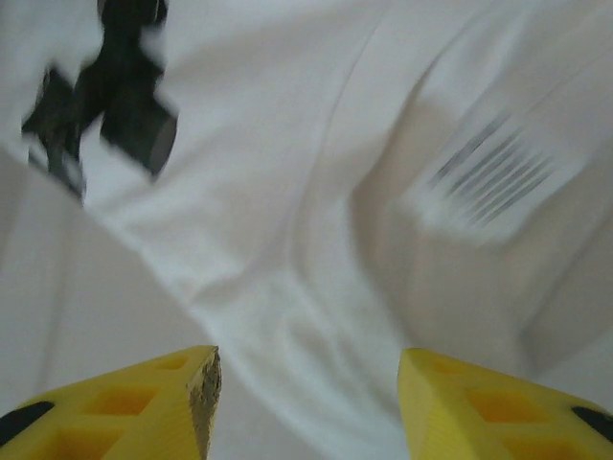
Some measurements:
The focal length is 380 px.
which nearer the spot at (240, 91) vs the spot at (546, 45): spot at (546, 45)
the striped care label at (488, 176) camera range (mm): 130
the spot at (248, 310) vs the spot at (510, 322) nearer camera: spot at (510, 322)
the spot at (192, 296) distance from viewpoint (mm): 190
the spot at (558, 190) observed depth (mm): 121
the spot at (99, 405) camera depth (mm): 68
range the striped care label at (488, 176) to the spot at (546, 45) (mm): 45
